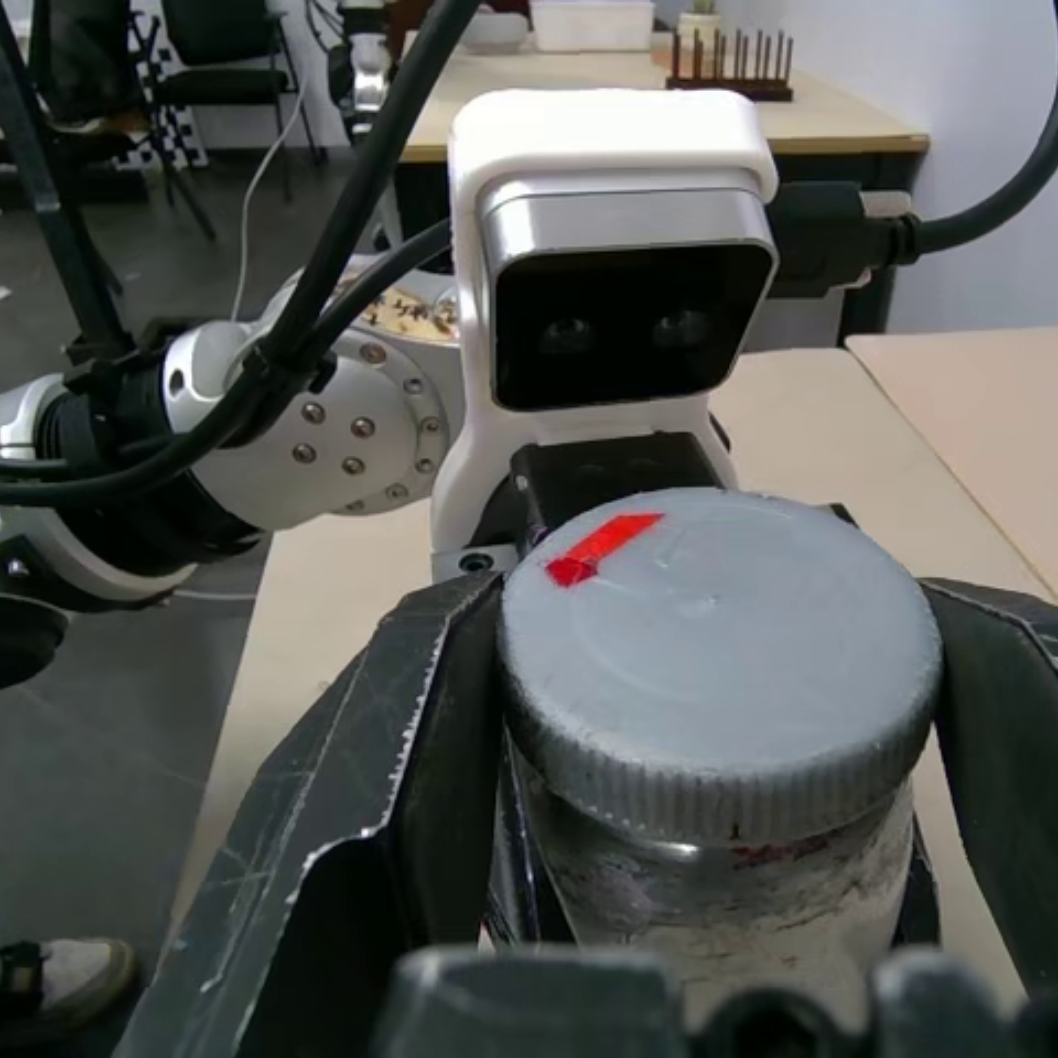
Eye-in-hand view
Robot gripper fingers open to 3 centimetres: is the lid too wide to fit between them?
yep
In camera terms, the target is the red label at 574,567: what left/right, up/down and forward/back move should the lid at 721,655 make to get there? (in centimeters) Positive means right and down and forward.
(-1.6, -0.8, +1.2)
